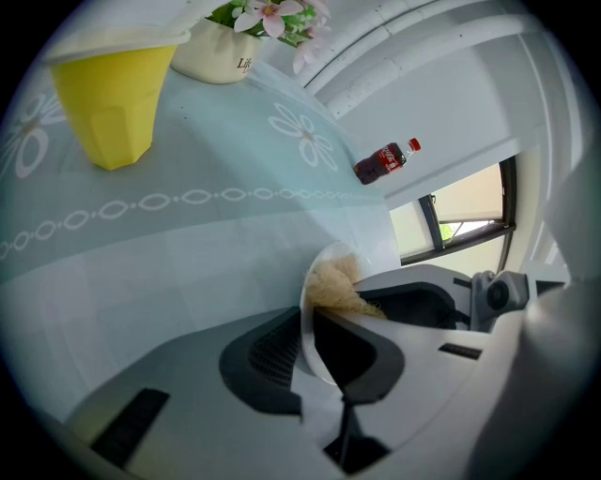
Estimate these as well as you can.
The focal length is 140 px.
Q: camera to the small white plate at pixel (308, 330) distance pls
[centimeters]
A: 10.5 cm
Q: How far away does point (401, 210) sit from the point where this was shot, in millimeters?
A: 1110 mm
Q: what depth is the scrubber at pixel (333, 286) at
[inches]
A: 4.2 in
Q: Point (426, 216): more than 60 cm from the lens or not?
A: Yes
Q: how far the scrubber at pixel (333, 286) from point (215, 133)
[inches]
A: 6.7 in
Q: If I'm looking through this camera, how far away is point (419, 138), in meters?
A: 0.483 m
